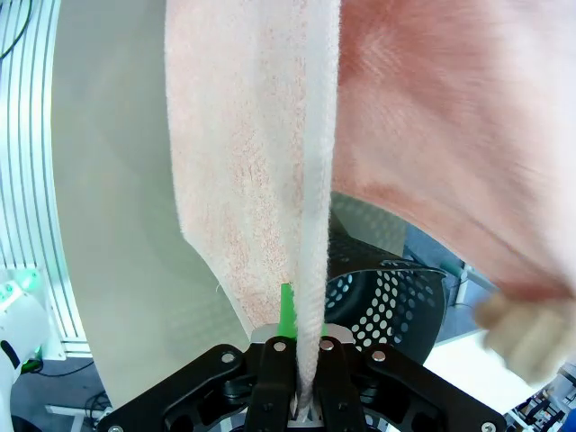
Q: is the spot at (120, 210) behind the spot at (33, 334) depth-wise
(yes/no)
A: No.
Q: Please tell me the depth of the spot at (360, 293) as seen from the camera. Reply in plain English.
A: I'd say 580 mm.
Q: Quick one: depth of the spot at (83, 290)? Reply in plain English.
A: That's 460 mm.
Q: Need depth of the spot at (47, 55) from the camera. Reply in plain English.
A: Maybe 450 mm.
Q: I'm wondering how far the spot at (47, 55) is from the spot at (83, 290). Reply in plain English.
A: Around 462 mm, point to point.
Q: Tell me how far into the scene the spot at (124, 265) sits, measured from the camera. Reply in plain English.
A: 470 mm, roughly.
